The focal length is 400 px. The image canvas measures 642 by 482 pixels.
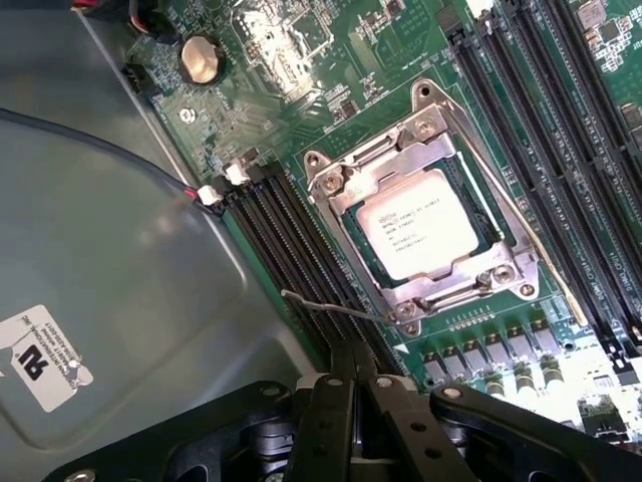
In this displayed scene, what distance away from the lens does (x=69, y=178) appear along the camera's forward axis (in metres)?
0.15

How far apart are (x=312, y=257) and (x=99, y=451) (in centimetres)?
13.4

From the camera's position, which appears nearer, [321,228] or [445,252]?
[445,252]

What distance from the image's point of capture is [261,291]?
21.9 centimetres

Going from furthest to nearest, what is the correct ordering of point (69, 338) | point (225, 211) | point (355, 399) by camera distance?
point (225, 211)
point (69, 338)
point (355, 399)

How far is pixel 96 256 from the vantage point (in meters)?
0.15

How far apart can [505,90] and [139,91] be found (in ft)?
0.54

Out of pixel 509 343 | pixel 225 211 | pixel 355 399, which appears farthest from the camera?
pixel 225 211

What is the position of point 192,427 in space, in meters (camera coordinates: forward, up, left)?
(0.088, -0.041, 0.029)

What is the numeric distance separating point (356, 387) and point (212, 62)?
154 mm

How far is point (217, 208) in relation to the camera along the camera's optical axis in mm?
196

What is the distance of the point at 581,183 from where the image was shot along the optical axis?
0.15 metres

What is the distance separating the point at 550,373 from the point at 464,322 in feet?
0.14

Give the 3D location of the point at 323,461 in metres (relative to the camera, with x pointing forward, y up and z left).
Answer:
(0.073, -0.040, -0.001)

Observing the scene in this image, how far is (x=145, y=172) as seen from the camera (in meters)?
0.19

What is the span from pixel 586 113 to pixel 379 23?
84 millimetres

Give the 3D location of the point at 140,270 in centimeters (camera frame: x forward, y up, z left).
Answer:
(16.3, -1.0, 7.4)

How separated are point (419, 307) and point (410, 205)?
0.05 metres

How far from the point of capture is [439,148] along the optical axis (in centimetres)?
15.6

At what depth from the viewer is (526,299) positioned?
0.561ft

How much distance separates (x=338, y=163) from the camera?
0.577 ft

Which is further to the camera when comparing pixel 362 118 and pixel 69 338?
pixel 362 118
